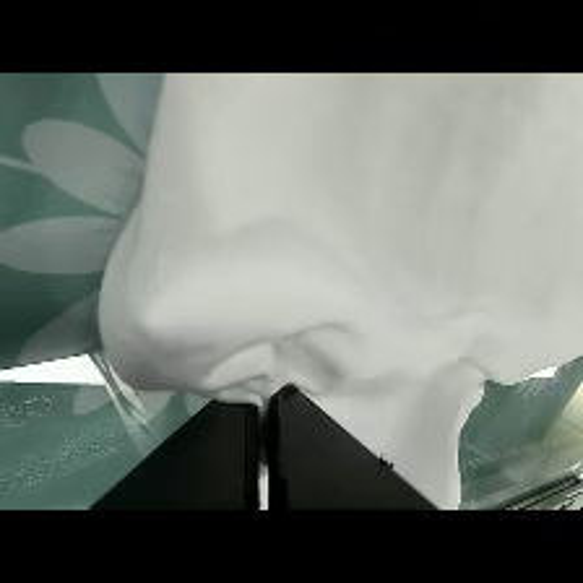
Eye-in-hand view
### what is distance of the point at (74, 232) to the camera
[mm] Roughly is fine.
134 mm.

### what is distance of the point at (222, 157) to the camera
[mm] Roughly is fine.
141 mm.

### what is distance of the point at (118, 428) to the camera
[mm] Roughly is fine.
173 mm.

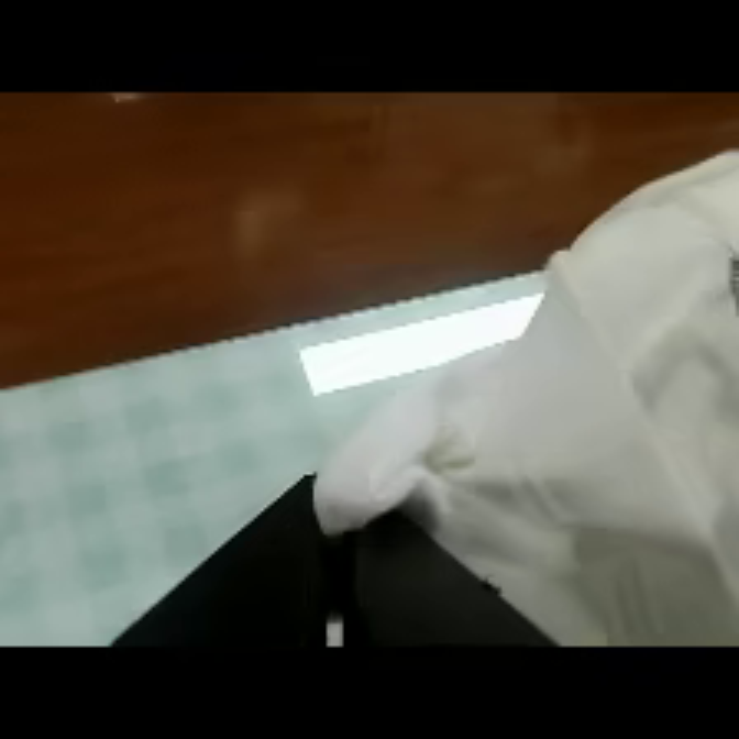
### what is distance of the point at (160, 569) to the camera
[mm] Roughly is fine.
723 mm.

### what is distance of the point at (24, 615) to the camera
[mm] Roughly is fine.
689 mm.

